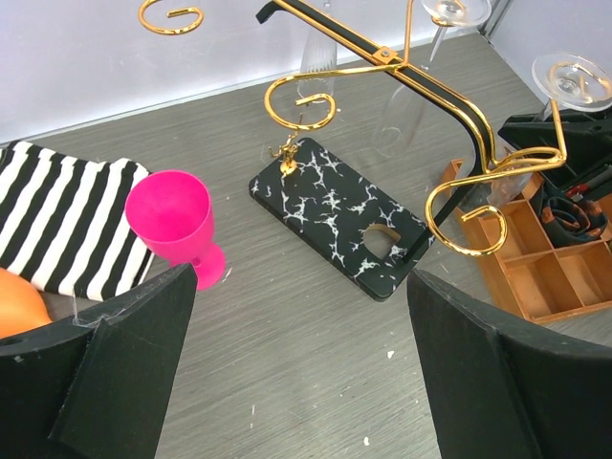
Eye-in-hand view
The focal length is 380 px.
**Question:** Is the pink cup small enough across to fit a 0.2 meters opening?
**Answer:** Yes

**Question:** Pick the farther one: the striped cloth or the pink cup.
**Answer:** The striped cloth

**Question:** What is the true 3D distance from the pink cup at <168, 206> to the striped cloth at <69, 241>?
**Answer:** 0.192 meters

